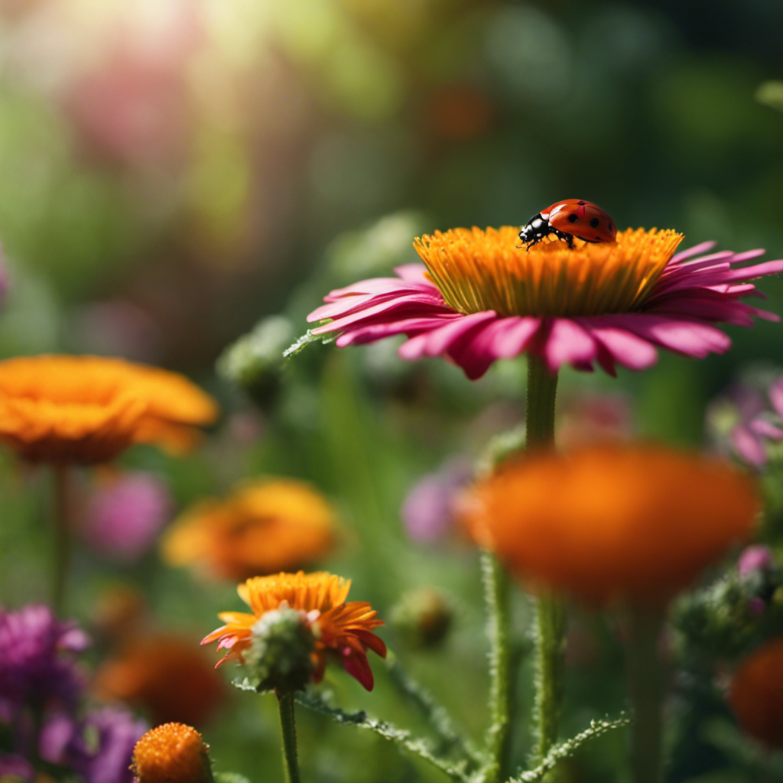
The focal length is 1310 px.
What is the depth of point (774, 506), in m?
0.139
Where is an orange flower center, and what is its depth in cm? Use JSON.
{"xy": [545, 270], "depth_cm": 10.4}
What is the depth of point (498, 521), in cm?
8.3
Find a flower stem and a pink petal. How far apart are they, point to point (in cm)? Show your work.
Flower stem: at (544, 602), depth: about 10.9 cm
Pink petal: at (391, 329), depth: about 10.4 cm
Difference across the image: about 2.6 cm
Depth difference = 10.9 - 10.4 = 0.5 cm
Total distance = sqrt(difference across the image^2 + depth difference^2) = sqrt(2.6^2 + 0.5^2) = 2.6 cm
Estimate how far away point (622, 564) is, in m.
0.079
